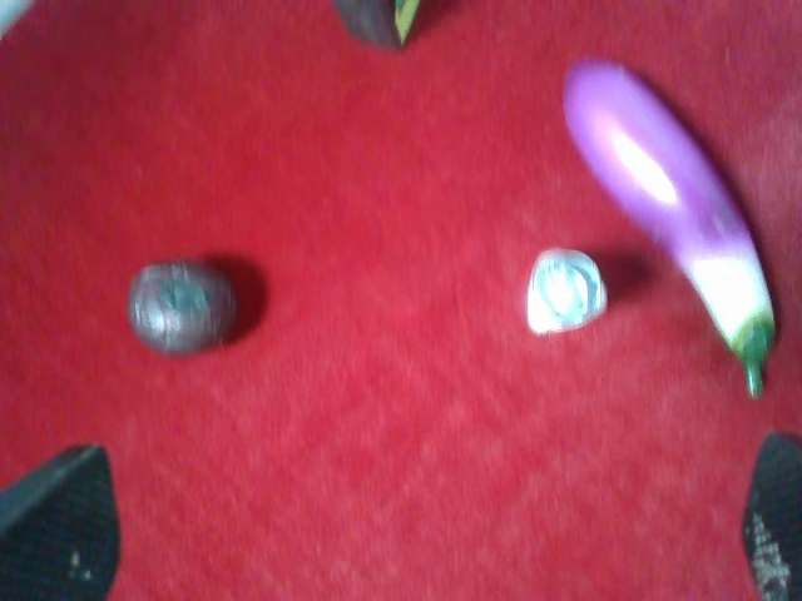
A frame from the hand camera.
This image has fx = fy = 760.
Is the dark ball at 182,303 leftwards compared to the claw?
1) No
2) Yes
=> 2
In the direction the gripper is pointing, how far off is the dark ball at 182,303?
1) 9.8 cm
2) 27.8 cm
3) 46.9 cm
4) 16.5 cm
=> 2
